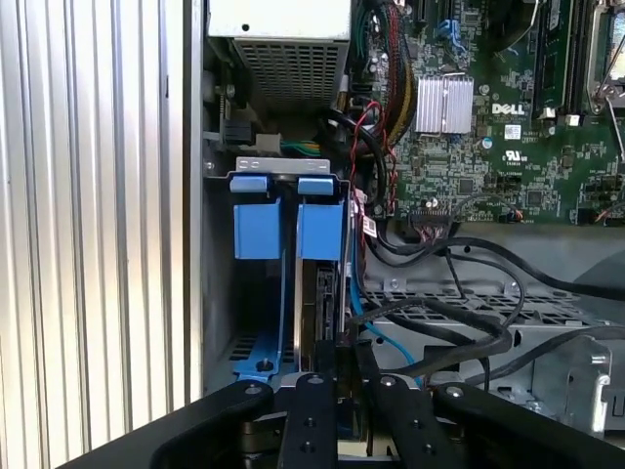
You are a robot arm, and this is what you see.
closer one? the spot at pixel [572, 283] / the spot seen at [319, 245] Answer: It looks like the spot seen at [319, 245] is nearer.
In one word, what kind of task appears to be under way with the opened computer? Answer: Disassembly
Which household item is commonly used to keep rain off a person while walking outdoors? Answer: An umbrella
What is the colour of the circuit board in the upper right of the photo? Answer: The circuit board is green.
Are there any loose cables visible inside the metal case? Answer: Yes, several cables are visible.
